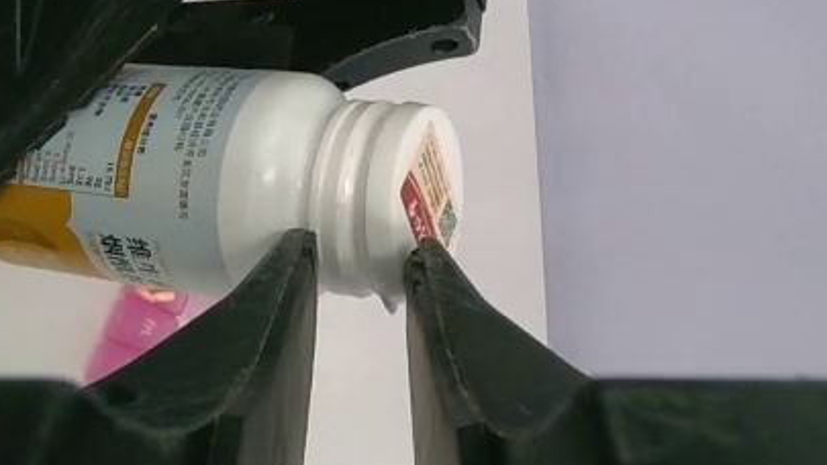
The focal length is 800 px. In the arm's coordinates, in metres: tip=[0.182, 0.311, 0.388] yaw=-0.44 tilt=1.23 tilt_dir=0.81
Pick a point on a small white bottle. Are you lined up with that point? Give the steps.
Small white bottle: pixel (168, 182)
Where the gripper would land, going straight down: (357, 248)
Error right in the picture ~ -0.027 m
Error up in the picture ~ 0.011 m
Picture right, in the arm's axes = (cos(yaw), sin(yaw)) = (cos(-0.44), sin(-0.44)) = (0.905, -0.426)
Picture up, in the arm's axes = (-sin(yaw), cos(yaw)) = (0.426, 0.905)
Move = error right * picture right + error up * picture up = -0.027 * (0.905, -0.426) + 0.011 * (0.426, 0.905) = (-0.020, 0.021) m
Target = tip + move = (0.182, 0.311) + (-0.020, 0.021) = (0.162, 0.332) m
Length of the move = sqrt((-0.020)**2 + 0.021**2) = 0.029 m
Lined up (within 0.02 m)? 0.029 >= 0.02, so no
